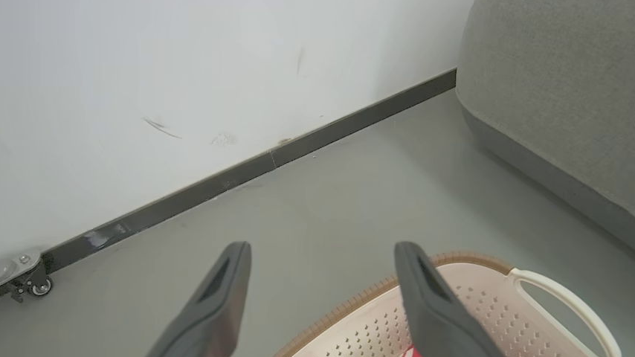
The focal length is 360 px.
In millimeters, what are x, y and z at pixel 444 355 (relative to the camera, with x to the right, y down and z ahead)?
(26, 35, 68)

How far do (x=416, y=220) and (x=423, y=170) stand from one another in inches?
5.33

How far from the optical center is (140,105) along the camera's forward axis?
0.634 meters

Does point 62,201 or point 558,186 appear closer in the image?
point 558,186

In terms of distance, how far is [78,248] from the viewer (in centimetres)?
70.9

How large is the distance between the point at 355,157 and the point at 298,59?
230 mm

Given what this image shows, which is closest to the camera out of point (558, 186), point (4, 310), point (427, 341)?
point (427, 341)

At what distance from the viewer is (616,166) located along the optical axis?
0.428m

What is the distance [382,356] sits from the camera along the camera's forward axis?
0.435 m

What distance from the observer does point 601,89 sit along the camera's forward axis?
0.417 m

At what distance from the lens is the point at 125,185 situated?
695 millimetres

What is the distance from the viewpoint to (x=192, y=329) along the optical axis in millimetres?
74

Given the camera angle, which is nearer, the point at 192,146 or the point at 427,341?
the point at 427,341

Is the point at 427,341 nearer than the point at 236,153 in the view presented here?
Yes

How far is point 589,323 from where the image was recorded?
29.3 cm

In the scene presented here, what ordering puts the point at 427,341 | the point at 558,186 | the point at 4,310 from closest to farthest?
1. the point at 427,341
2. the point at 558,186
3. the point at 4,310

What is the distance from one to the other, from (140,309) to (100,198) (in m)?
0.229

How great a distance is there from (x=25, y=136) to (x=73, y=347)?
0.349 metres

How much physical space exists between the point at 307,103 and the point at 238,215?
0.881ft

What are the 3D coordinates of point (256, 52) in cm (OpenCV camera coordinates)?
(-10.7, -21.9, 67.0)

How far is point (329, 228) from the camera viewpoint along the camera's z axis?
0.666m

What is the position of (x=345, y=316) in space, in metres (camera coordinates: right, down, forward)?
(0.029, 0.144, 0.364)

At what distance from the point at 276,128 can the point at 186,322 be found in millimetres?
711
